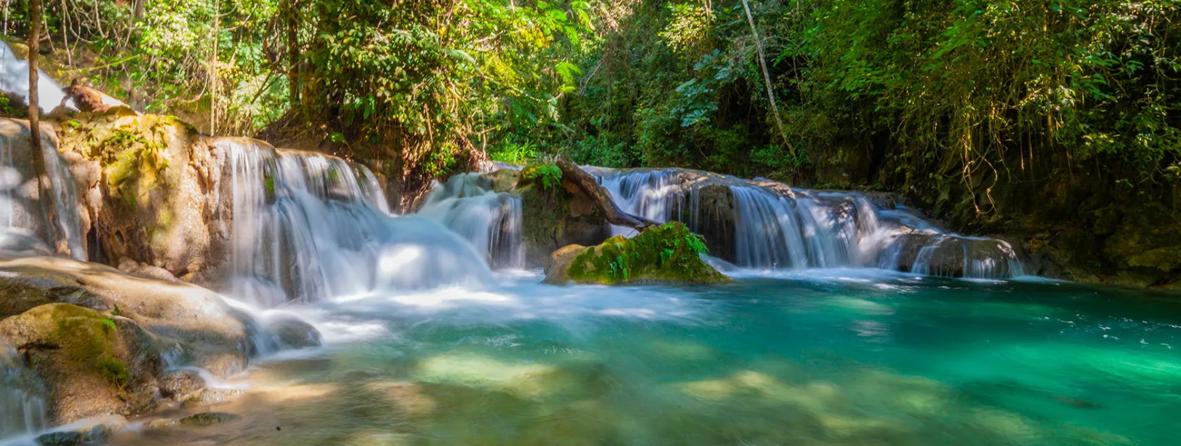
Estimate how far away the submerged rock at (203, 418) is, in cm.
264.1
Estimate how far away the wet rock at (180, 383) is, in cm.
291.6
